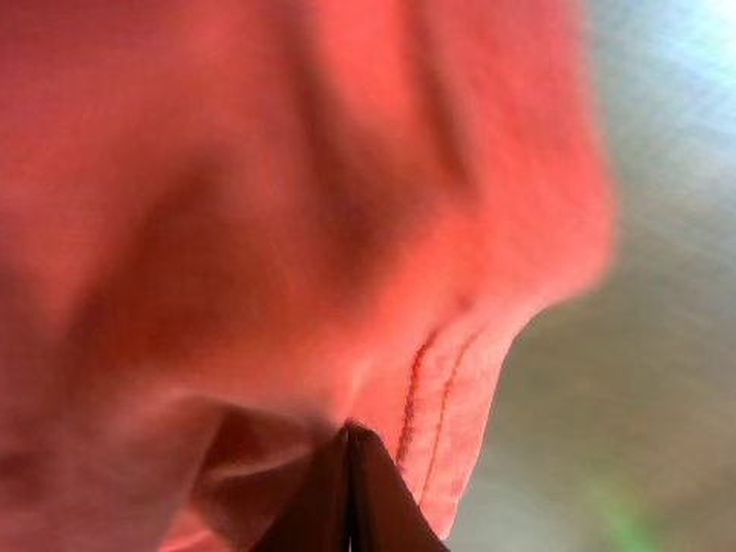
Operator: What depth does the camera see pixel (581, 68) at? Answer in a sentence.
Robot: I'd estimate 0.063 m.
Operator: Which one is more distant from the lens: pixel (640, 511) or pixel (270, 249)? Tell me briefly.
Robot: Pixel (640, 511), I'd say.
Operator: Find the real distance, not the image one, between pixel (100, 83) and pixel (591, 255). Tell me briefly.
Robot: Somewhere around 0.074 m.
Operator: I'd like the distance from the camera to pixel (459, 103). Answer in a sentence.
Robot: I'd estimate 0.067 m.
